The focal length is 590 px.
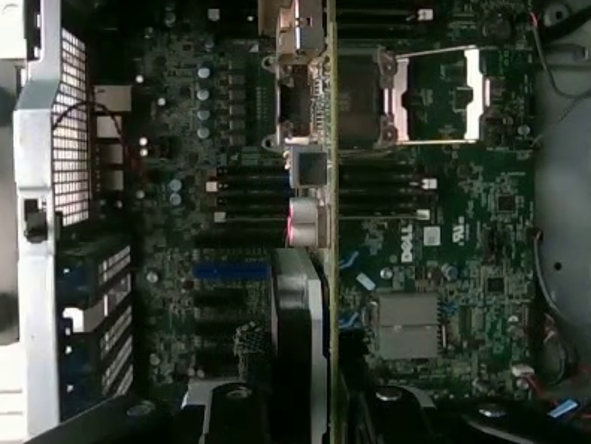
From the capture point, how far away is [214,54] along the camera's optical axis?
1.316ft

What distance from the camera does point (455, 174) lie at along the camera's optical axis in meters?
0.42

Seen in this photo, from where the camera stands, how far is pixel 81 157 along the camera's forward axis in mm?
354

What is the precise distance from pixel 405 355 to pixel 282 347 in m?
0.31

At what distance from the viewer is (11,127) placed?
1.354ft

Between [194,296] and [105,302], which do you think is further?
[194,296]

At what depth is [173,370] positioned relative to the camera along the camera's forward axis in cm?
42.3

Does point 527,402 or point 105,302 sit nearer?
point 105,302

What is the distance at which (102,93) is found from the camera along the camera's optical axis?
0.37 metres

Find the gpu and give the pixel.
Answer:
(308, 109)

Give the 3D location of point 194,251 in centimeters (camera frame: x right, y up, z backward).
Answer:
(-7.1, -2.1, -41.5)

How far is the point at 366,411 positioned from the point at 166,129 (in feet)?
1.08

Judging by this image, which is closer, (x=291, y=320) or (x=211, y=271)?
(x=291, y=320)

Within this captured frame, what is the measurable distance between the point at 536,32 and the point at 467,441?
366 millimetres

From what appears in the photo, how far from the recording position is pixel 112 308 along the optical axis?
1.157 ft

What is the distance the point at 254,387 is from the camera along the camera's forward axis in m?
0.12

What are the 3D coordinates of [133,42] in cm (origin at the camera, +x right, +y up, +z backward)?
(-11.3, 12.5, -39.7)

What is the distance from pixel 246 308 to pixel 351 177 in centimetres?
11.9
